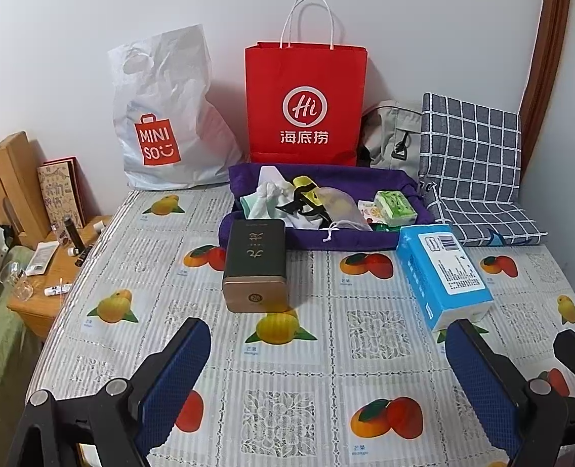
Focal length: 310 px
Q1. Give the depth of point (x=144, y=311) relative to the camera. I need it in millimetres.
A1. around 402mm

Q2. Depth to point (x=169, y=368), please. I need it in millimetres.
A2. around 85mm

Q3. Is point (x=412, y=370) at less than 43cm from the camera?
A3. yes

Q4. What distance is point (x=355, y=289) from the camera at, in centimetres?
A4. around 43.5cm

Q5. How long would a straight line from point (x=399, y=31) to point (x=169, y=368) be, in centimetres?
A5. around 73.4cm

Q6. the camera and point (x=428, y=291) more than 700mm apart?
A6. no

